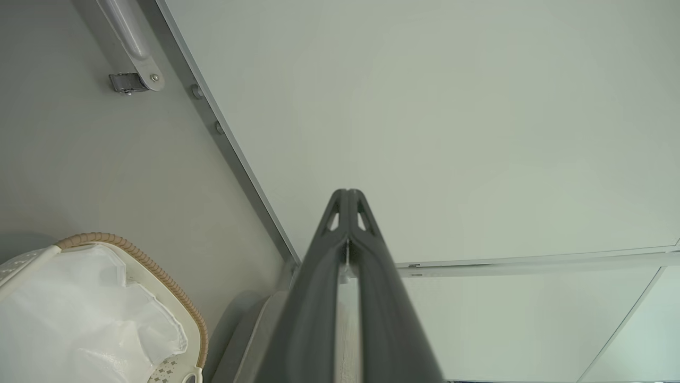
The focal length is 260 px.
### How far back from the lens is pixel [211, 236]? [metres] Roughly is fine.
Somewhere near 0.66 m.

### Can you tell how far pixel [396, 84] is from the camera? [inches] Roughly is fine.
Its depth is about 21 in.

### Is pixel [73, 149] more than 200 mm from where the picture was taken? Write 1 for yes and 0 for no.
1

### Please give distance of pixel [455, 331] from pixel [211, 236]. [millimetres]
That's roughly 1021 mm.

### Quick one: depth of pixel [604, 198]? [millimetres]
About 602 mm from the camera.

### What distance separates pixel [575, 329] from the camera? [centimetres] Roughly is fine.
95 cm.

